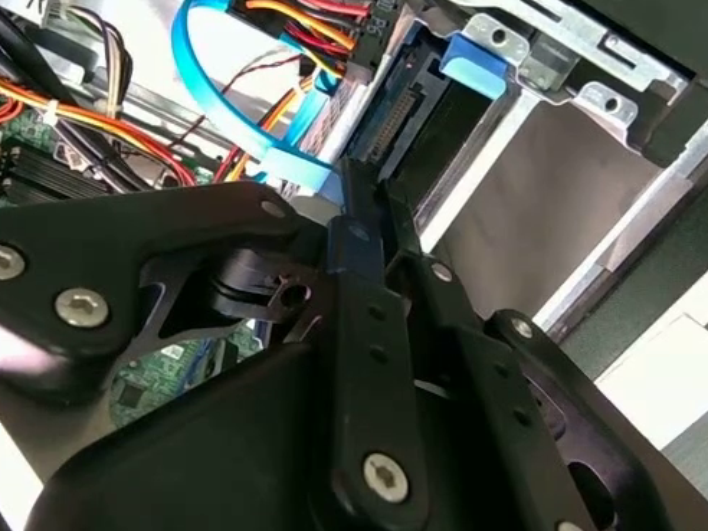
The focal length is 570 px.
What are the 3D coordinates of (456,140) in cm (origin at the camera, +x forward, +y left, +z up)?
(15.9, -2.9, 3.5)

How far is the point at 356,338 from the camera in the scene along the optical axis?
0.283ft

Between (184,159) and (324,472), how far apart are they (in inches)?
10.82

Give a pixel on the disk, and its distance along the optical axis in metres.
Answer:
[416, 110], 0.154 metres

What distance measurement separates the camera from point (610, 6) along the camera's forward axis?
12.1cm

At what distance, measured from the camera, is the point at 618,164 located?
183 mm

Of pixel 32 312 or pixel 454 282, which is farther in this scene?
pixel 454 282

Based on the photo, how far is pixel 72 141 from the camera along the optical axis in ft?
0.740

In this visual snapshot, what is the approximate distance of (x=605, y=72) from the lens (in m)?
0.143

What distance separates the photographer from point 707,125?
5.63 inches

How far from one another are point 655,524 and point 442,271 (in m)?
0.059

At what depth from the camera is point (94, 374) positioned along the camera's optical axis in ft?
0.226

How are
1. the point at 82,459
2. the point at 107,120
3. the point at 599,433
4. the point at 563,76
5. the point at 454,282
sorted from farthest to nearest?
the point at 107,120 → the point at 563,76 → the point at 454,282 → the point at 599,433 → the point at 82,459

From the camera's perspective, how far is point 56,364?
6.5 cm

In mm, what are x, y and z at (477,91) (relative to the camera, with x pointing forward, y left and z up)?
(151, -33, 46)

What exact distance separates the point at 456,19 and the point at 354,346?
0.094 meters

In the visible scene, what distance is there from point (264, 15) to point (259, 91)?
165mm

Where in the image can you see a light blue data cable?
(183, 48)

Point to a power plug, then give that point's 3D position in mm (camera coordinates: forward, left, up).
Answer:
(383, 15), at (118, -6, 53)

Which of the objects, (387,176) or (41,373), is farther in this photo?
(387,176)
